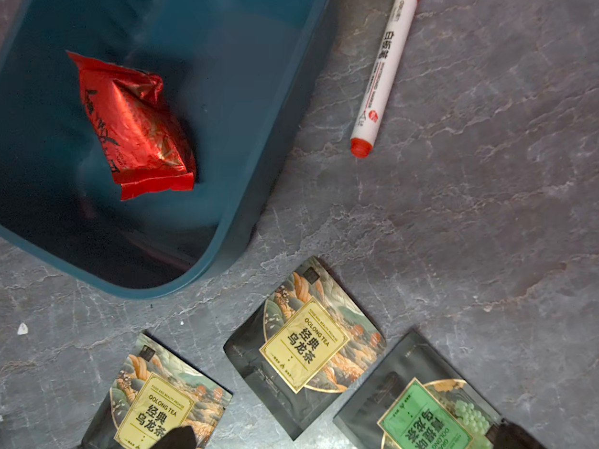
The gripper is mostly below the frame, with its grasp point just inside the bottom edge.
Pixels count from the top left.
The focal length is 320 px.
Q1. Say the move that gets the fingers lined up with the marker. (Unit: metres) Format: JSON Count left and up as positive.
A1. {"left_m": -0.016, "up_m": 0.066}

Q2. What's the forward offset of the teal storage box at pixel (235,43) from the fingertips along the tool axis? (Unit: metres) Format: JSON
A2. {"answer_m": 0.218}

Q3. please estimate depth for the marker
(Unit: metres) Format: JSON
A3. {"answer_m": 0.214}

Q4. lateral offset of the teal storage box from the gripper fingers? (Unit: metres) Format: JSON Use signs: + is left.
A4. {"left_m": 0.079}

